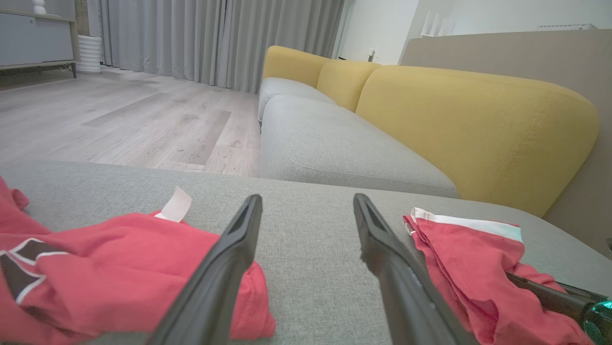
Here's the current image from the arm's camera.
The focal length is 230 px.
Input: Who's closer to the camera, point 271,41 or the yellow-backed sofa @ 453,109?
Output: the yellow-backed sofa @ 453,109
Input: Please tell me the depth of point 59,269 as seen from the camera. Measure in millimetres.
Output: about 127 millimetres
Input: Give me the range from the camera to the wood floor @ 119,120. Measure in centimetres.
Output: about 140.4 centimetres
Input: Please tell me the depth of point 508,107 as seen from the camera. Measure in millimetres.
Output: about 642 millimetres
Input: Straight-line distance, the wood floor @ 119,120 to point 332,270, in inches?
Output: about 68.3 inches
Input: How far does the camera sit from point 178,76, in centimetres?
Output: about 308.3 centimetres
